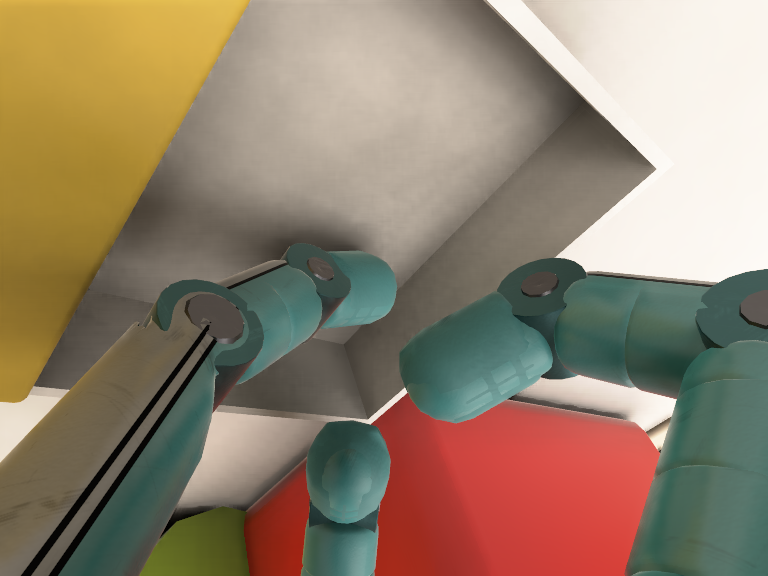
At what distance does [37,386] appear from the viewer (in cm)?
10.4

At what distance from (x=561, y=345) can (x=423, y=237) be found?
6.8cm

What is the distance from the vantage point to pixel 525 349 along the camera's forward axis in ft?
0.303

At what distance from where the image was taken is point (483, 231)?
0.477 ft

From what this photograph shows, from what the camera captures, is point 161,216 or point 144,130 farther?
point 161,216

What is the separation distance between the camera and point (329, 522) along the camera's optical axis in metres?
0.128

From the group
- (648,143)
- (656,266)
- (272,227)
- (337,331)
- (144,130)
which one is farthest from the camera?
(656,266)

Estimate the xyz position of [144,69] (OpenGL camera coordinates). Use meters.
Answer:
(-0.028, 0.026, -0.062)

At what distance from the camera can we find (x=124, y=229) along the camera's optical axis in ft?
0.386

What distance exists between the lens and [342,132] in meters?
0.116

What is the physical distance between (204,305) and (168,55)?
3.8 centimetres

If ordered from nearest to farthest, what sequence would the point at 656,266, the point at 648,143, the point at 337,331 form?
the point at 648,143, the point at 337,331, the point at 656,266

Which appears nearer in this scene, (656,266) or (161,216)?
(161,216)

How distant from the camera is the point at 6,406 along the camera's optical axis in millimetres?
168

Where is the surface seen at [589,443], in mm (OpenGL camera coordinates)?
(117, -89, -298)

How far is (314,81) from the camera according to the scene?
0.346 feet

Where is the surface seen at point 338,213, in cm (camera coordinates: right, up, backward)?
(-1.2, 1.9, -13.4)

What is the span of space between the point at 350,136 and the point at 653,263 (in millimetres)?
169

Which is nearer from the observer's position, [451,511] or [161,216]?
[161,216]

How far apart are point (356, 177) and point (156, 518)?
8.7 cm

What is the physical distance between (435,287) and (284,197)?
53mm

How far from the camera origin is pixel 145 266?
12.7 centimetres
